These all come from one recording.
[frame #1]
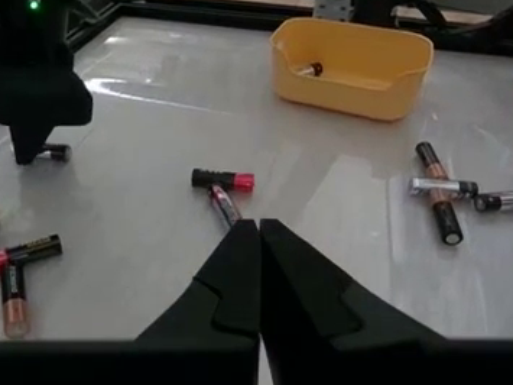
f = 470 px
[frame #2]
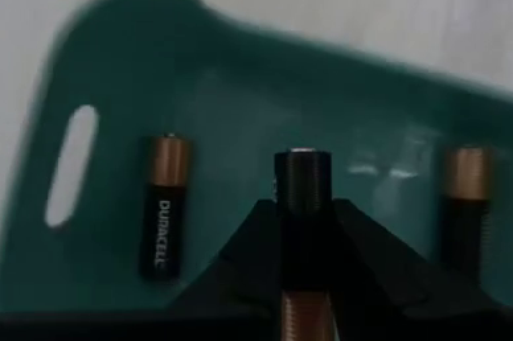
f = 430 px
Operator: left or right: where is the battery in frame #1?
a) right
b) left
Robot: a
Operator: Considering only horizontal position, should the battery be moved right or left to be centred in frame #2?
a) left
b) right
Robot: b
